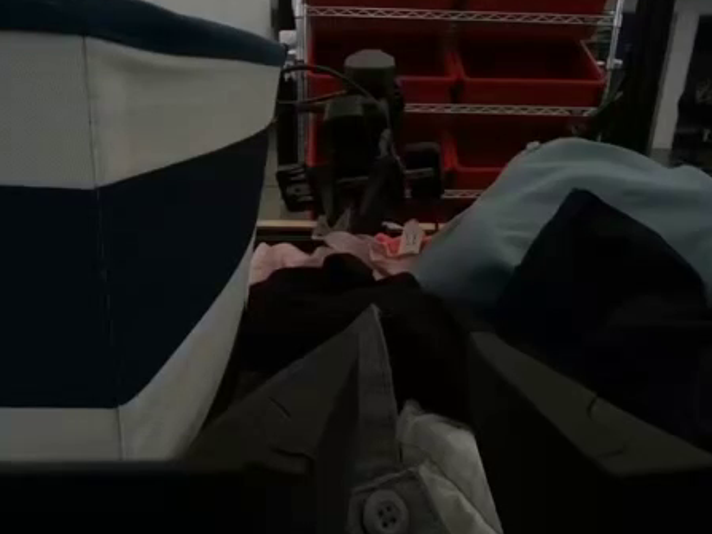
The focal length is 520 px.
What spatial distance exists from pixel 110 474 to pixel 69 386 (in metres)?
0.125

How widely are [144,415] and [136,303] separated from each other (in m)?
0.038

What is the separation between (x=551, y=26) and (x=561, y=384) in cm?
235.2

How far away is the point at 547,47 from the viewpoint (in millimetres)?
2127

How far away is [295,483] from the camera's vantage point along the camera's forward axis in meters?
0.052

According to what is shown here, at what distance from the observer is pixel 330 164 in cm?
56.5

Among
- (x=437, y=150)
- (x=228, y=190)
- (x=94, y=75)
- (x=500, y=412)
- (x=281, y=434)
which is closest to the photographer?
(x=281, y=434)

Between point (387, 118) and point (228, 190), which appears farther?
point (387, 118)

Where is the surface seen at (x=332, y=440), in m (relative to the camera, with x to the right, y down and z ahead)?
(-0.003, 0.024, 0.070)

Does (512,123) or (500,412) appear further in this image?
(512,123)

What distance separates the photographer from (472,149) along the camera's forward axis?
2.310 metres

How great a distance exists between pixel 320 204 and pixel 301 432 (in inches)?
21.90

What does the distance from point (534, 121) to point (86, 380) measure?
2310mm

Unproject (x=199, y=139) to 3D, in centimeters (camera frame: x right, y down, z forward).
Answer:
(-5.0, -4.1, 16.6)

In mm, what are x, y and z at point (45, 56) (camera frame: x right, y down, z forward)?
(-65, -44, 109)

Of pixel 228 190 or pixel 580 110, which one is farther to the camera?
pixel 580 110

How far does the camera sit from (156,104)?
0.447 ft

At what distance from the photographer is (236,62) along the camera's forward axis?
17.8cm

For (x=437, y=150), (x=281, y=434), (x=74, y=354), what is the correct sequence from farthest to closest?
(x=437, y=150)
(x=74, y=354)
(x=281, y=434)

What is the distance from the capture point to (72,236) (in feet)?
0.415

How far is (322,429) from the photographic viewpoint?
2.56 inches

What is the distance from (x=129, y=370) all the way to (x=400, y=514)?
103 millimetres

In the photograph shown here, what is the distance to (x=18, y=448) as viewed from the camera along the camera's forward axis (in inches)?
5.89
